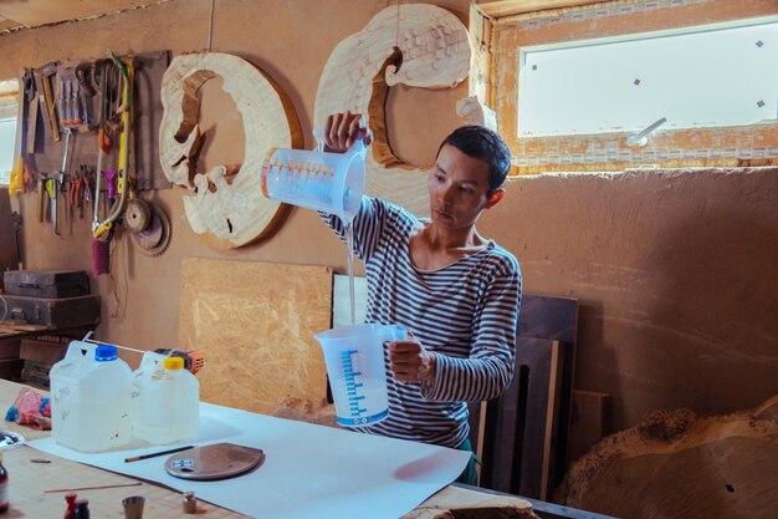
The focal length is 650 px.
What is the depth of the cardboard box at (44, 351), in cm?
370.1
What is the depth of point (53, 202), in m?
3.82
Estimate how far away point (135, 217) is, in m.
3.42
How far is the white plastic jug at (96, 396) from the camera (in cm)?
138.4
